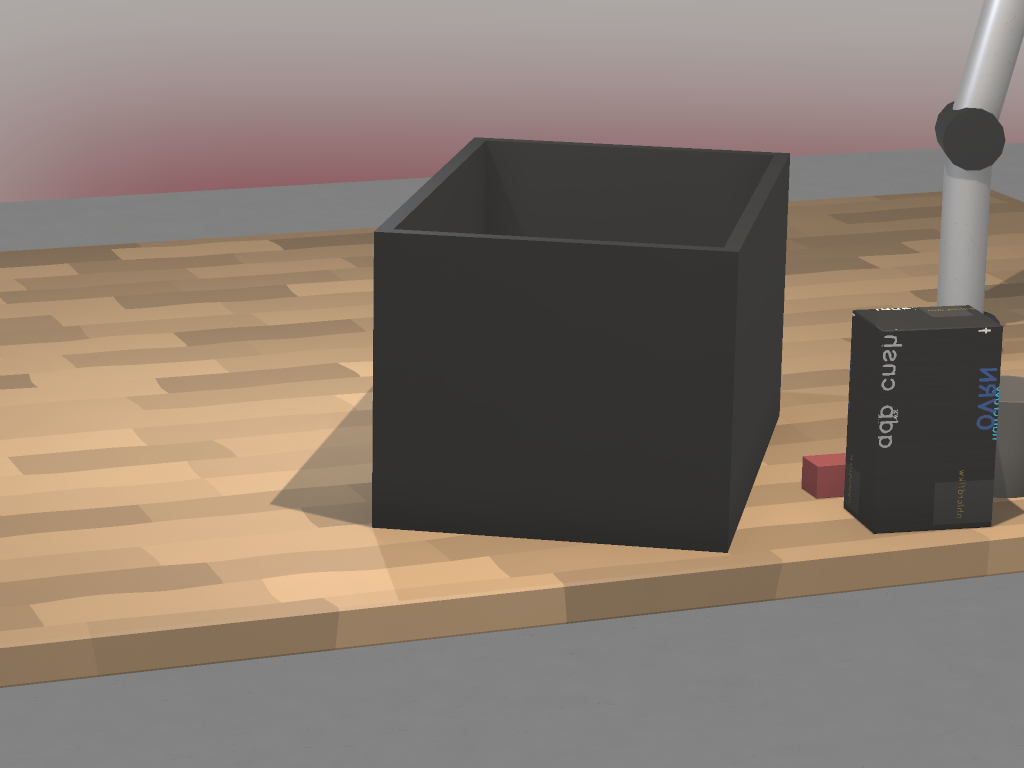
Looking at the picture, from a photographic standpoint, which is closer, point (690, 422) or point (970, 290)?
point (690, 422)

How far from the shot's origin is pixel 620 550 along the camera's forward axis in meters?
2.299

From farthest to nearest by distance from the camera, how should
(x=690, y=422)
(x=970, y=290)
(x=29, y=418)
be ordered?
(x=970, y=290) > (x=29, y=418) > (x=690, y=422)

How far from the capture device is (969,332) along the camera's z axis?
2.324m

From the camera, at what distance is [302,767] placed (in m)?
3.751

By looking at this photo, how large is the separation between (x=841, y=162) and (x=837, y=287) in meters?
4.362

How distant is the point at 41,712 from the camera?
3909mm

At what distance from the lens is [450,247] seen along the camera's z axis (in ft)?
7.472

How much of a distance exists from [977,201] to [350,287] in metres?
0.624

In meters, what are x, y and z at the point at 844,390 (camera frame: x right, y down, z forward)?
(0.283, 0.006, 2.741)

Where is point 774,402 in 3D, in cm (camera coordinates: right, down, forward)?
(21.2, 1.5, 260.3)

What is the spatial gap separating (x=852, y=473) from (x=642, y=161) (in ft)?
1.206

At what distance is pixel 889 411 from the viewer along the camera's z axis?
232.5cm

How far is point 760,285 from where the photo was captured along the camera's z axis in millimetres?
2419

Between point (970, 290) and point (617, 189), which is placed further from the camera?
point (970, 290)

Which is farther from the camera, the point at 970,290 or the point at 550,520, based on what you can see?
the point at 970,290

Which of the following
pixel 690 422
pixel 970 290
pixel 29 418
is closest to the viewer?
pixel 690 422

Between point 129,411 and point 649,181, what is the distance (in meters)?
0.465

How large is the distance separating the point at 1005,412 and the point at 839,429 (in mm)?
232

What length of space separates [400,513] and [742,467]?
0.255m

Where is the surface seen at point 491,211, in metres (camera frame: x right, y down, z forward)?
(-0.017, -0.142, 2.647)

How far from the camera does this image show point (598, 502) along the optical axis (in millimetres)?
2305

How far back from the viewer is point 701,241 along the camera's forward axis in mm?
2622
